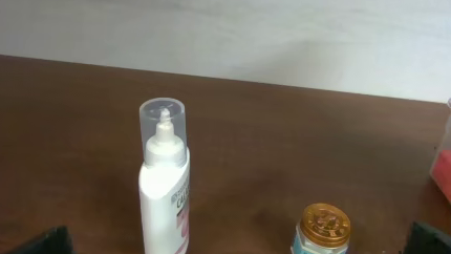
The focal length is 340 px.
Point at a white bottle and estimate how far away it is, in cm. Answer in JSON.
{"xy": [165, 168], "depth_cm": 22.6}
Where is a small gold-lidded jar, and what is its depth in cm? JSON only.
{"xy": [319, 247], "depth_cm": 26.3}
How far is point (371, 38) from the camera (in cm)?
58.3
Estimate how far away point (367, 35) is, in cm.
58.0
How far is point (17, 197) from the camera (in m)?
0.329
